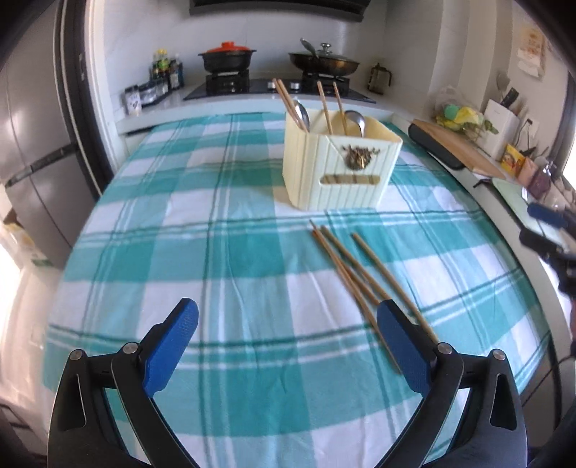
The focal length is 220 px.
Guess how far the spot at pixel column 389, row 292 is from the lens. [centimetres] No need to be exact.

25

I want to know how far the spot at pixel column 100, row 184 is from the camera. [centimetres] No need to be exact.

62

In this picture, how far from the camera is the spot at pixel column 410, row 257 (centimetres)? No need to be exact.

29

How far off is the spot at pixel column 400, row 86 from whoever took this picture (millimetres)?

840

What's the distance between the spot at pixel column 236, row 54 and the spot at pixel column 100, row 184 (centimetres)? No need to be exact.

74

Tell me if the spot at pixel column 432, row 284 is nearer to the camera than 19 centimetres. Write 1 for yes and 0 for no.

0

